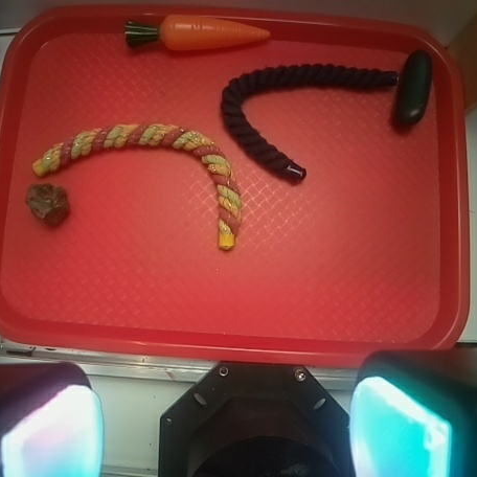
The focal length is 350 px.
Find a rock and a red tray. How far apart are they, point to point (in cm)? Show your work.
Rock: at (47, 203), depth ~ 27.1 cm
Red tray: at (211, 303), depth ~ 28.7 cm
Gap in the image plane ~ 15.4 cm
Depth gap = 28.7 - 27.1 = 1.6 cm
Total distance = sqrt(gap in the image plane**2 + depth gap**2) = sqrt(15.4**2 + 1.6**2) = 15.5 cm
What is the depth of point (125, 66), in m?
0.310
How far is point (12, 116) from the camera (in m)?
0.303
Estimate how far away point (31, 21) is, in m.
0.309
